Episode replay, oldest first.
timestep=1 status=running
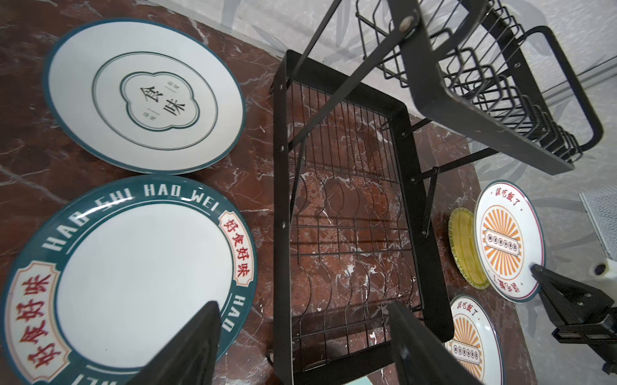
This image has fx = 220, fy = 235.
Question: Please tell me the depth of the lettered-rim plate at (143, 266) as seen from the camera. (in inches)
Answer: 8.8 in

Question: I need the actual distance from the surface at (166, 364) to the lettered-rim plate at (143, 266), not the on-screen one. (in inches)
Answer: 8.2 in

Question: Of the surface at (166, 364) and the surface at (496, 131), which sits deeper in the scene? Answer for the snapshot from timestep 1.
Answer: the surface at (496, 131)

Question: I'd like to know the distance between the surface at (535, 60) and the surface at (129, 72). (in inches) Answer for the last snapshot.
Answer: 31.5 in

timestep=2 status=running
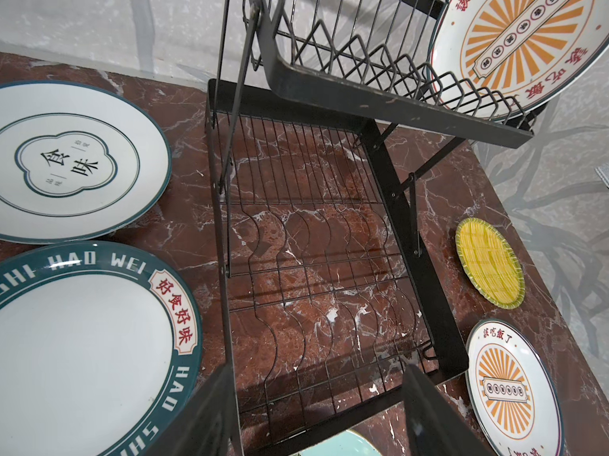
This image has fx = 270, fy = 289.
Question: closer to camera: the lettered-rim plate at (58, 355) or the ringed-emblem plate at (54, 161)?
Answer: the lettered-rim plate

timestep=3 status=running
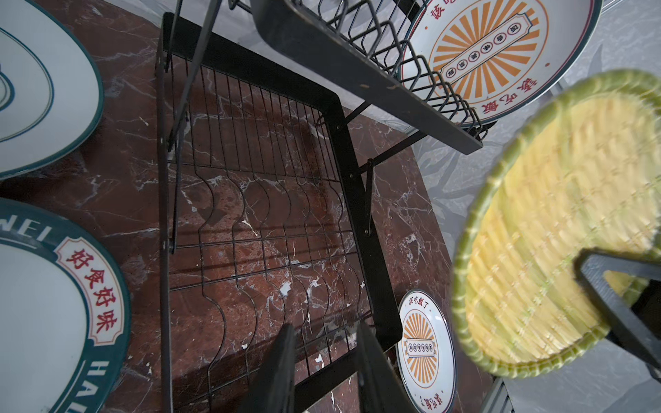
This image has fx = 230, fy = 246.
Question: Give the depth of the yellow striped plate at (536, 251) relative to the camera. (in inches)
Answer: 5.6 in

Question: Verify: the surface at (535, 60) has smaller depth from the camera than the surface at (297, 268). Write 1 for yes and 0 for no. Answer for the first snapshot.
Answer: 0

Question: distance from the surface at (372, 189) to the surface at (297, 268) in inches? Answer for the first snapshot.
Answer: 8.6 in

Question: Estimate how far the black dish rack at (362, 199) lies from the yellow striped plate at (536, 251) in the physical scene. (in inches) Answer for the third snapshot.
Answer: 10.5 in

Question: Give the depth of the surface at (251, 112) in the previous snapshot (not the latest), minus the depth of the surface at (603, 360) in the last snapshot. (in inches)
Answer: -3.4 in

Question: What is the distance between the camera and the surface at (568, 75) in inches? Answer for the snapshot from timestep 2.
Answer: 8.3 in

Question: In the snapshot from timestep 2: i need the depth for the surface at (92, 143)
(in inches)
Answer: 13.3 in

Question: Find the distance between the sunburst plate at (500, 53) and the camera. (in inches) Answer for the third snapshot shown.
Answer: 9.7 in

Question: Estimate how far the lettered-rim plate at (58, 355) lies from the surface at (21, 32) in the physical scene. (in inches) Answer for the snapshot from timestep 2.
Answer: 15.6 in

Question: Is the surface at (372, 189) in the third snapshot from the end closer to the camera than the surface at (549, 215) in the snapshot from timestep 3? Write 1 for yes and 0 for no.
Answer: 0

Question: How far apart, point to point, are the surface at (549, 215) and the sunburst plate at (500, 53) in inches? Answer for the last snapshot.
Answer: 7.8 in

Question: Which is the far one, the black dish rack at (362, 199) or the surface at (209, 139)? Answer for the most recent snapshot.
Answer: the black dish rack at (362, 199)

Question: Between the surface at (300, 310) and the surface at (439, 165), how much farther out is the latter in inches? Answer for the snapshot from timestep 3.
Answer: 18.0 in

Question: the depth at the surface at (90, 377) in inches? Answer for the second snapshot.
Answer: 9.7 in

